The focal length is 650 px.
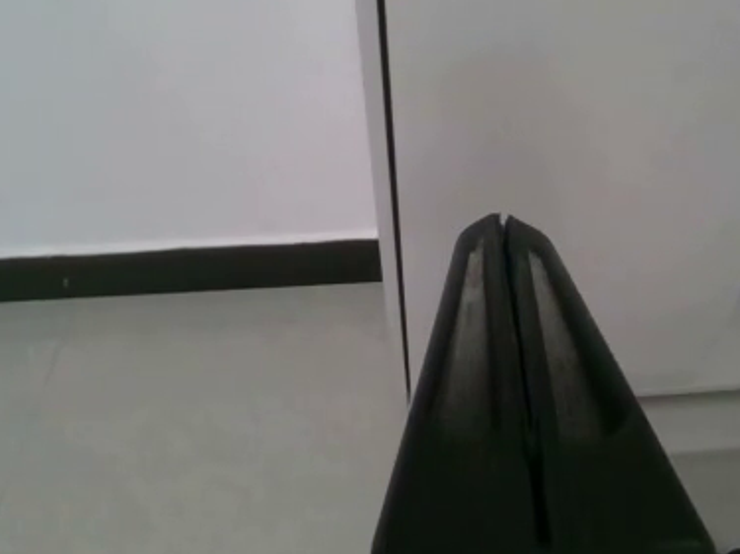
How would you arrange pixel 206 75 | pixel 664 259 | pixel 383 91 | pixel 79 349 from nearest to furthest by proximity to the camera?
pixel 383 91, pixel 664 259, pixel 206 75, pixel 79 349

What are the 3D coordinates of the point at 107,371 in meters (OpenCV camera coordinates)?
(-0.253, 0.092, 0.650)

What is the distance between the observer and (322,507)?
554 mm

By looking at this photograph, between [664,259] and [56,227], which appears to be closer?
[664,259]

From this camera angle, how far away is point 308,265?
0.659 meters

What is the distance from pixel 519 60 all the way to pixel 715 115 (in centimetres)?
10.0

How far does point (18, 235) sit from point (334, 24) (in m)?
0.379

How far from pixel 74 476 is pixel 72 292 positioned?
0.188m

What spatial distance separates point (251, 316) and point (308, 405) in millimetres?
117

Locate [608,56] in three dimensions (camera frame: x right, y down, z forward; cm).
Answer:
(9.9, -9.2, 25.3)

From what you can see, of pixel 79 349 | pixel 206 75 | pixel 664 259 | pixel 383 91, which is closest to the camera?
pixel 383 91

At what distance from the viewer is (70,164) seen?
59.2 centimetres

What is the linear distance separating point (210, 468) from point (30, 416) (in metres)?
0.185

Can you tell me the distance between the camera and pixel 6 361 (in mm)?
670

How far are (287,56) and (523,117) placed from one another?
293mm

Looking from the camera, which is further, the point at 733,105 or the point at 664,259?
the point at 664,259

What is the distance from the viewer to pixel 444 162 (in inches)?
11.46

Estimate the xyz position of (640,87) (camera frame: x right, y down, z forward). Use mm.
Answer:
(117, -83, 264)

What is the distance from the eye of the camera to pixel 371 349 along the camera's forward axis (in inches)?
24.85

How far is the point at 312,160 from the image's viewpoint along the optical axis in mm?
584

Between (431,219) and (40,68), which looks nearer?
(431,219)

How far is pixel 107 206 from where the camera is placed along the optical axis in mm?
625

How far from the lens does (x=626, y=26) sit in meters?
0.243
